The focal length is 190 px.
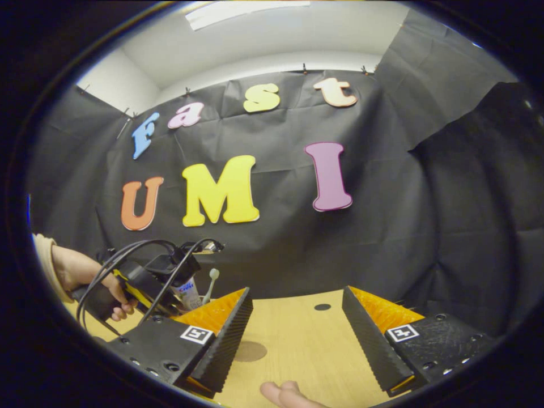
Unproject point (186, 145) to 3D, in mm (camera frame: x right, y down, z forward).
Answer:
(-493, -370, 888)

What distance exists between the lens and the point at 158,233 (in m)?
0.73

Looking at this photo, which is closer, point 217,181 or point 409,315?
point 409,315

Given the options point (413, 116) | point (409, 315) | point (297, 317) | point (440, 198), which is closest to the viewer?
point (409, 315)

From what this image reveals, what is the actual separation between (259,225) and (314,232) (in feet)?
0.70

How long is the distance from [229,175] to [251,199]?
0.17 m

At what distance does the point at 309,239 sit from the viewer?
2.140 ft

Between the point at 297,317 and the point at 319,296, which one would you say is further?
the point at 319,296

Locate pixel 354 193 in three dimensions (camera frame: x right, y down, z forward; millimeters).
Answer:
(320, -49, 653)

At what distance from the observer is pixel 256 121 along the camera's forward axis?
87.6 cm

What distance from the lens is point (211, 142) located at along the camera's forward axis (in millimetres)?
868

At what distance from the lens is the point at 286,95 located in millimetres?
893

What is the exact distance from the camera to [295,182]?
28.17 inches

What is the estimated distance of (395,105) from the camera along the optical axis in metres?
0.69

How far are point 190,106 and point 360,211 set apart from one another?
50.58 inches

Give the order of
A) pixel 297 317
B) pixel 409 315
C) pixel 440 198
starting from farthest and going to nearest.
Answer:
pixel 440 198 > pixel 297 317 > pixel 409 315

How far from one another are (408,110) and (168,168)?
1.32 m

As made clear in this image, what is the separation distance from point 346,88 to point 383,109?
0.28 m

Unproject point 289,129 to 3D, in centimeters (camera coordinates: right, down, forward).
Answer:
(7.7, -41.5, 81.8)

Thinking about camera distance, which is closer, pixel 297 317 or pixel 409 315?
pixel 409 315

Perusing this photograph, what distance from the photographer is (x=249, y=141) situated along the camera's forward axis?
840 millimetres

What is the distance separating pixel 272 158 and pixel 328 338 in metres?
0.77

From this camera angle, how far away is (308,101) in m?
0.85
